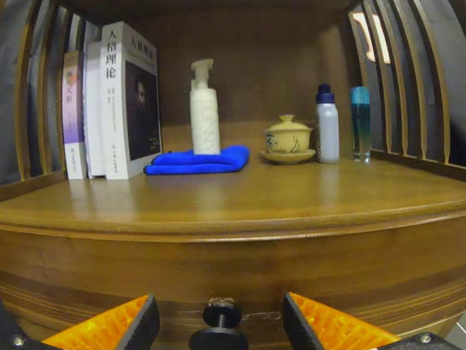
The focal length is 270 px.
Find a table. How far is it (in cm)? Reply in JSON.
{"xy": [246, 203], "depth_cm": 20.6}
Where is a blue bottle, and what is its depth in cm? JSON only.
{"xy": [360, 122], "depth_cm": 39.6}
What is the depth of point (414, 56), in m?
0.25
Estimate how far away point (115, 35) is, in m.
0.31
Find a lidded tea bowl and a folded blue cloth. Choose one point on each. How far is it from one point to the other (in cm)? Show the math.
Lidded tea bowl: pixel (289, 138), depth: about 38.1 cm
Folded blue cloth: pixel (199, 162), depth: about 36.1 cm
Difference in the image plane: about 13.7 cm
Depth difference = 38.1 - 36.1 = 2.0 cm
Distance = sqrt(difference in the image plane^2 + depth difference^2) = sqrt(13.7^2 + 2.0^2) = 13.8 cm
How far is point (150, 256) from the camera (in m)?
0.17
